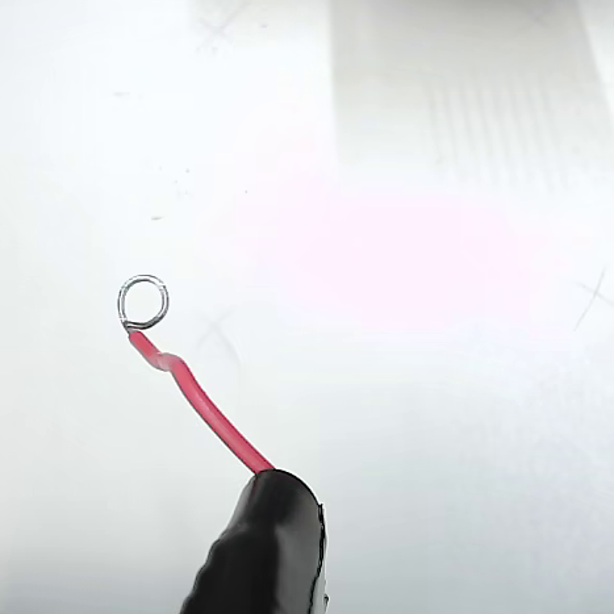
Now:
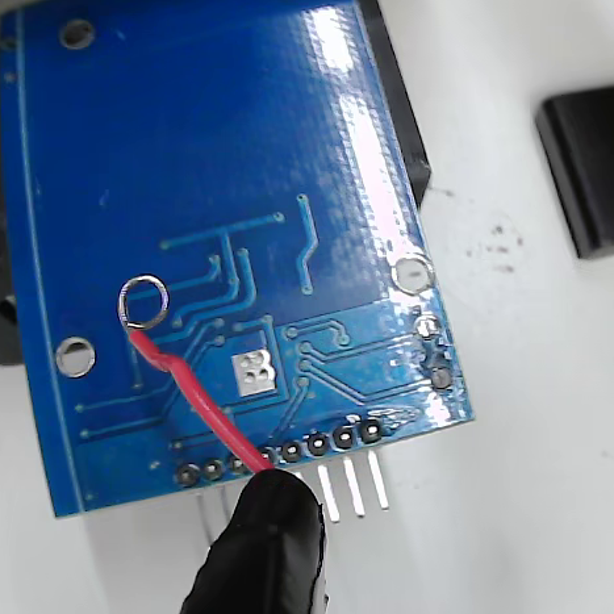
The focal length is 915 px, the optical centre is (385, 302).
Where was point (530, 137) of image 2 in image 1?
out of view
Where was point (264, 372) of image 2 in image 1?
out of view
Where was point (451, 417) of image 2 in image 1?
out of view
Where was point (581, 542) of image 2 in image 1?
out of view
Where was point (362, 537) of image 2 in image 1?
[583, 114]
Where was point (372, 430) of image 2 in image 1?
out of view
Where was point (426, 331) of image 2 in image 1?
out of view
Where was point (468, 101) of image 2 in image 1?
out of view
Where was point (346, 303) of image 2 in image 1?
out of view
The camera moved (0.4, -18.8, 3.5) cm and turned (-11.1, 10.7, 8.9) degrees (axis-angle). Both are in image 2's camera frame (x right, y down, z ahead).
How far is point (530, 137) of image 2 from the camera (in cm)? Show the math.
In image 1: out of view, so can't triangulate
Depth by eye ≈ 28.0 cm
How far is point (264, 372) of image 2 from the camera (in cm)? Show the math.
In image 1: out of view, so can't triangulate
Depth by eye ≈ 17.7 cm
